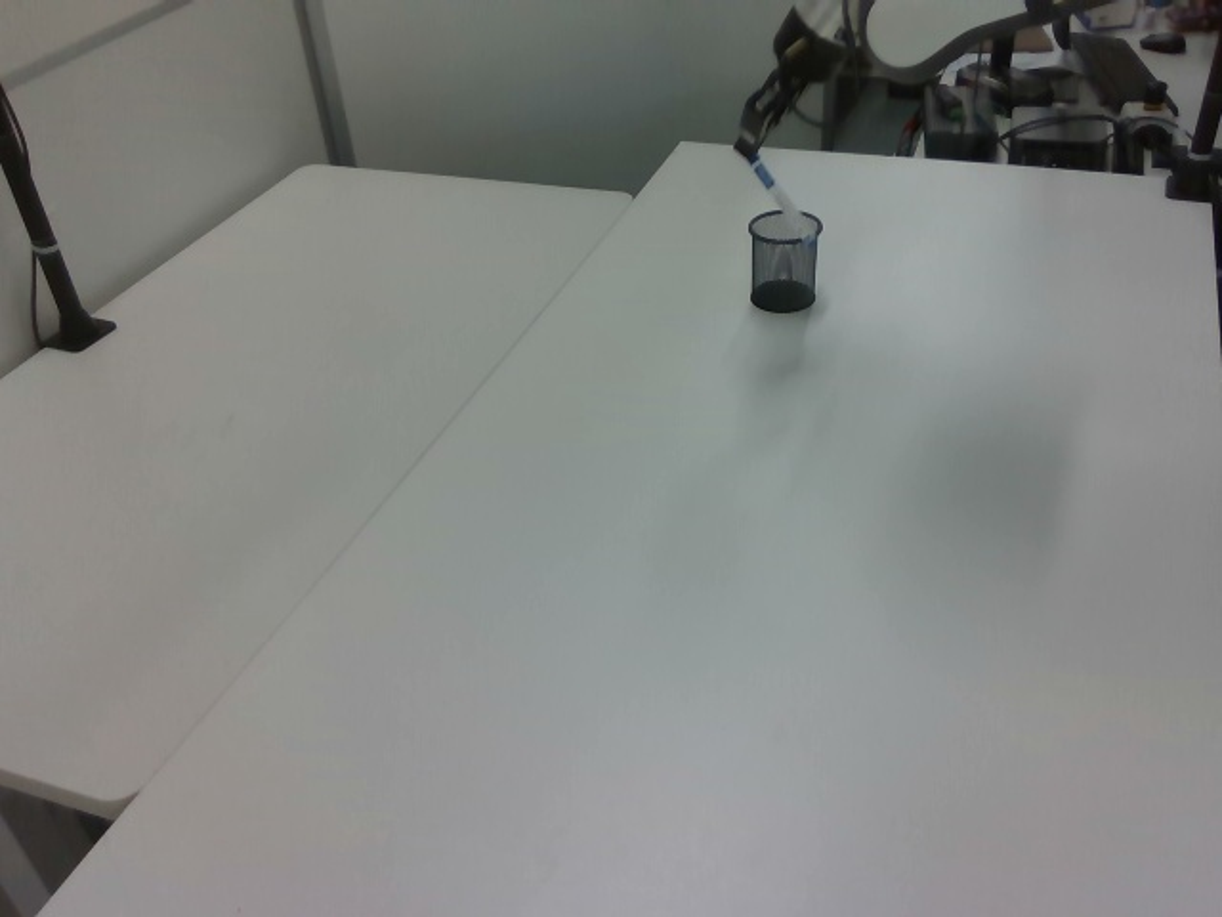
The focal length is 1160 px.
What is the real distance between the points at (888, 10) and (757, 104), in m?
0.222
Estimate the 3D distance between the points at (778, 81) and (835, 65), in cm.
6.0
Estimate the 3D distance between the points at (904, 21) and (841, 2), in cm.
13.5
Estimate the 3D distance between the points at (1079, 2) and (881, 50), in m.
0.164
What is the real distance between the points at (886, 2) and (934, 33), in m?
0.049
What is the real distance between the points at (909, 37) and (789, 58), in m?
0.202
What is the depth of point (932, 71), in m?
1.015
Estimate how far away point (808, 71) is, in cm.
117.6
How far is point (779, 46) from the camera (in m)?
1.182
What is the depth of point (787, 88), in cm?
119.7
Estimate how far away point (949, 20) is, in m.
0.976
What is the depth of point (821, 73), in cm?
117.9
